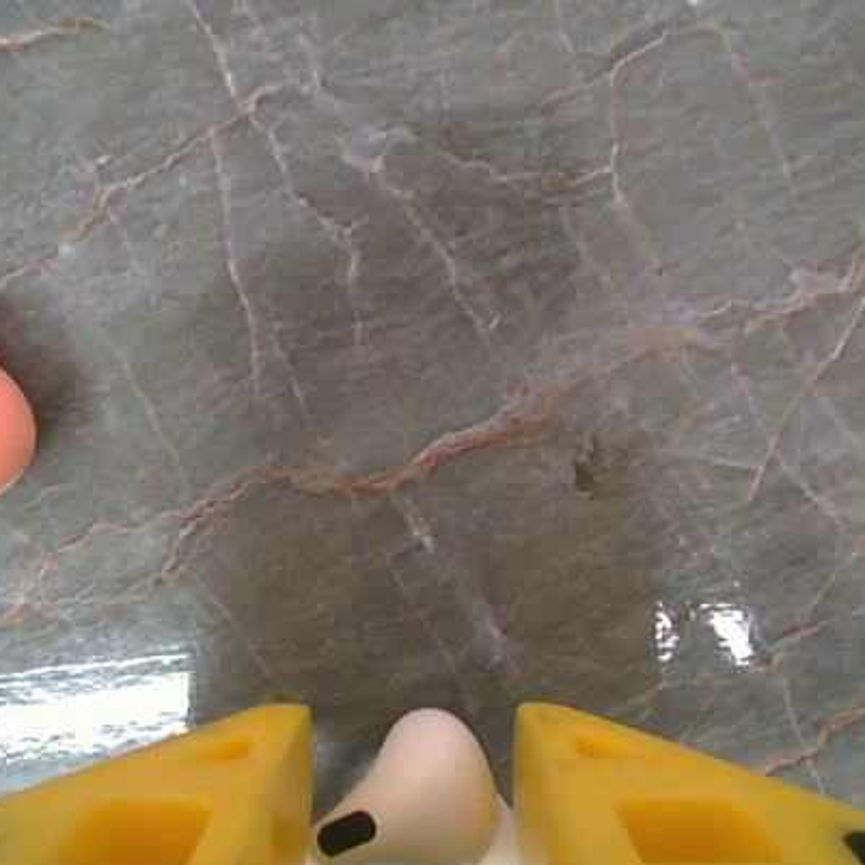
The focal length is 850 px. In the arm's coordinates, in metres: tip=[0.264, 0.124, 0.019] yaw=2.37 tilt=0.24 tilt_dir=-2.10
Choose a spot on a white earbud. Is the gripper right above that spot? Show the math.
White earbud: pixel (426, 809)
Where the gripper would land: (415, 741)
Gap right in the image ≈ 0.001 m
Gap up in the image ≈ -0.006 m
Image right, in the arm's axes = (cos(yaw), sin(yaw)) = (cos(2.37), sin(2.37)) = (-0.717, 0.697)
Image up, in the arm's axes = (-sin(yaw), cos(yaw)) = (-0.697, -0.717)
Move = gap right · image right + gap up · image up = 0.001 · (-0.717, 0.697) + (-0.006) · (-0.697, -0.717) = (0.003, 0.005) m
Target = tip + move = (0.264, 0.124) + (0.003, 0.005) = (0.267, 0.129) m
Distance to move = √(0.003² + 0.005²) = 0.006 m
Lined up (within 0.02 m)? 0.006 < 0.02, so yes
